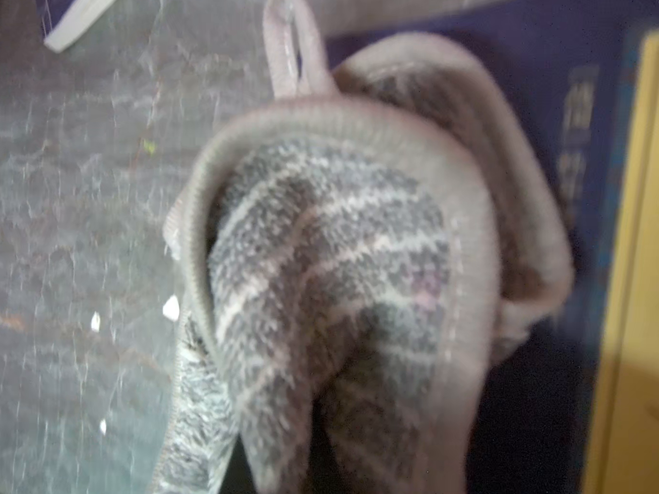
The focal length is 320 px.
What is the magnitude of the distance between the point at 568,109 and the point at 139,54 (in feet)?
0.58

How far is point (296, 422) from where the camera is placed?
2.44 inches

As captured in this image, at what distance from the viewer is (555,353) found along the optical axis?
0.276ft

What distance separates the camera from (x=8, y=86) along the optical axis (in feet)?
0.61

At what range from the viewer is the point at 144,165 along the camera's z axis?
0.466 ft

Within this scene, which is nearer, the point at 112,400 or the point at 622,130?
the point at 622,130

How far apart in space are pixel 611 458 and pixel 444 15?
0.12m

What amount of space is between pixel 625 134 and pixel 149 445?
0.582ft

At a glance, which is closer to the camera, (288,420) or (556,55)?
(288,420)

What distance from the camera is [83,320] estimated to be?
0.15 meters

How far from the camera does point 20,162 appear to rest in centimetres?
17.4

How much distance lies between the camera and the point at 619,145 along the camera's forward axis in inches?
3.09

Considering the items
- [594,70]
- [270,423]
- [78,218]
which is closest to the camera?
[270,423]

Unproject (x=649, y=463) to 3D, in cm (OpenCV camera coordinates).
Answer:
(6.3, 4.0, 7.5)

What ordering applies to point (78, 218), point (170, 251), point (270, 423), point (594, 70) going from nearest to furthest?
point (270, 423), point (594, 70), point (170, 251), point (78, 218)

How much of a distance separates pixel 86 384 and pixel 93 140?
11.6 cm

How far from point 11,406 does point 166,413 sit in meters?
0.11

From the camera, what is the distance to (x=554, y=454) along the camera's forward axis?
88 mm

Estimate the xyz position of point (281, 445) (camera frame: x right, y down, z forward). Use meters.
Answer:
(-0.009, 0.034, 0.060)

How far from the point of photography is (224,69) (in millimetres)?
132

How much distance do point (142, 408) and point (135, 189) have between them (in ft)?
0.30

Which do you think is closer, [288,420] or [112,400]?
[288,420]

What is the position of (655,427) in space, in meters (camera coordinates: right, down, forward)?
(0.063, 0.033, 0.075)
